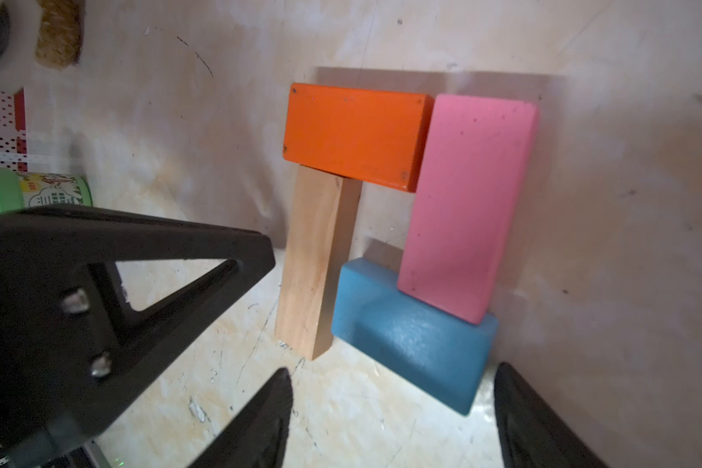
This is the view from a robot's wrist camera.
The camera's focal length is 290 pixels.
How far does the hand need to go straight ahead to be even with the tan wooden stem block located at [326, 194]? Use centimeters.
4 centimeters
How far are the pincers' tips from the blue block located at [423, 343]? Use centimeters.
2 centimeters
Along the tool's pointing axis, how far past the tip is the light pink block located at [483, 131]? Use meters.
0.02 meters
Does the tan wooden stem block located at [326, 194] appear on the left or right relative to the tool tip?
left
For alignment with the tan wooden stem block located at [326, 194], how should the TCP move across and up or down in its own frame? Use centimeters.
2 centimeters to the left and 5 centimeters up
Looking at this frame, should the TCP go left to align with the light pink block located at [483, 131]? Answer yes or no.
no
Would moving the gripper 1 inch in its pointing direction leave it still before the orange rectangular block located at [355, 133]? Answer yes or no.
yes
